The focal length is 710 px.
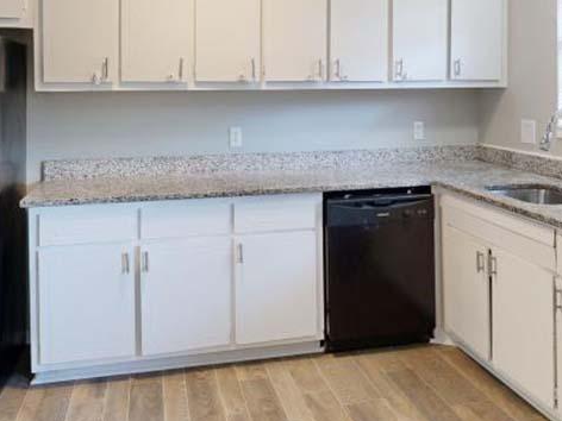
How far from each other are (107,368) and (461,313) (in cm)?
170

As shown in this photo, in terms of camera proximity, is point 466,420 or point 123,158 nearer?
point 466,420

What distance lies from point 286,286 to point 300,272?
94 mm

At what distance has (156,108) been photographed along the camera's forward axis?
4.02 meters

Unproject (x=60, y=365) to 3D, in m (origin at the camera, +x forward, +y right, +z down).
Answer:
(3.47, -0.98, 0.69)

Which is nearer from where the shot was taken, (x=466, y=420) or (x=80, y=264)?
(x=466, y=420)

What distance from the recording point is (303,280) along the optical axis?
11.8 ft

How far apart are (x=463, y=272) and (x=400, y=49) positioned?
1317 mm

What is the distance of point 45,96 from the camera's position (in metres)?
3.92

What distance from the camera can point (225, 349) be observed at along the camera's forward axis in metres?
3.59

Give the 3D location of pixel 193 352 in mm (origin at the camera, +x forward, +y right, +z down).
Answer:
(3564, -400, 669)

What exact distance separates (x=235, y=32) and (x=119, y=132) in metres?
0.85

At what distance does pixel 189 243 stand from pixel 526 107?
6.41 feet

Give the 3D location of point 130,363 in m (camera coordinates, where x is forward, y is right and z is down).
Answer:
(3.56, -0.69, 0.71)

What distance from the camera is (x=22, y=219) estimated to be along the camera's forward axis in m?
3.72

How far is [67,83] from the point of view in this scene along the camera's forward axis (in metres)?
3.62

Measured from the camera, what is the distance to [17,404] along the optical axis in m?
3.30

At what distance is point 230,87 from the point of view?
12.4 feet

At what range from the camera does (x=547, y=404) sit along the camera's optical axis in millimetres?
2734

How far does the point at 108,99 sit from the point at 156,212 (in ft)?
2.86
